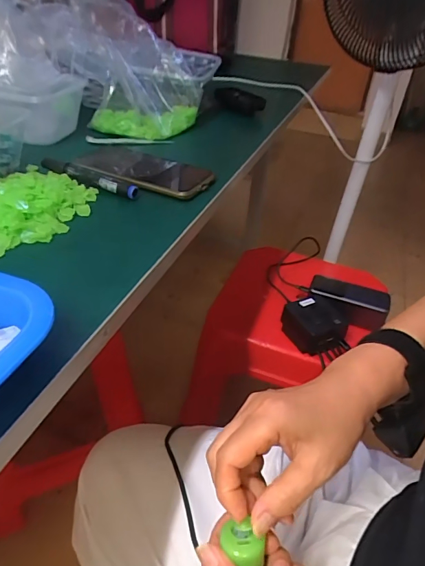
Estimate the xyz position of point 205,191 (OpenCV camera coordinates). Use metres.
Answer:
(-0.008, -0.108, 0.480)

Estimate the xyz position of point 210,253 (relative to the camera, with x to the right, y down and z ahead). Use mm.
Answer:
(-9, -107, 1453)

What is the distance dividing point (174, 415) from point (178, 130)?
0.843m

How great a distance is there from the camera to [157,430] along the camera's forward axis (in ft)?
1.690

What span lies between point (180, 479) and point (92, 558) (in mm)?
134

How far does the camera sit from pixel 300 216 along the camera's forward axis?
1999 mm

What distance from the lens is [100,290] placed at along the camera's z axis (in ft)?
1.066

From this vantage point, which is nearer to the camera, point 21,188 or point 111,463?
point 21,188

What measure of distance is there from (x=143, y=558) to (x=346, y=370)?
313mm

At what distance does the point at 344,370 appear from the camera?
317 mm

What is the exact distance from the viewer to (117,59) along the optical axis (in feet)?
1.948

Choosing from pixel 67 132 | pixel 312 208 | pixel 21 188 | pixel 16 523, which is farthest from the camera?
pixel 312 208

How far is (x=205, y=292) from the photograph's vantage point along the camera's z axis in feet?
4.861

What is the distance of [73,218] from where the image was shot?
40.2cm

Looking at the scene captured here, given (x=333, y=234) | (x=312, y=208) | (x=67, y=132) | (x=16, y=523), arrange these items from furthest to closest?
(x=312, y=208), (x=333, y=234), (x=16, y=523), (x=67, y=132)

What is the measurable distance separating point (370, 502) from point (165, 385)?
891 millimetres

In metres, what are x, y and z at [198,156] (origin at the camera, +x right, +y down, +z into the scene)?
(-0.024, -0.218, 0.700)

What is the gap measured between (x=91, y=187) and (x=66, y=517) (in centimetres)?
72.7

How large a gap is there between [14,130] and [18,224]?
0.225 m

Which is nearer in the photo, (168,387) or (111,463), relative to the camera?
(111,463)

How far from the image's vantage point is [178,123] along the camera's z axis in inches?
23.95

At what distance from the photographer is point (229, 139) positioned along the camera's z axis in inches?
28.45

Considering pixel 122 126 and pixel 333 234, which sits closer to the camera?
pixel 122 126
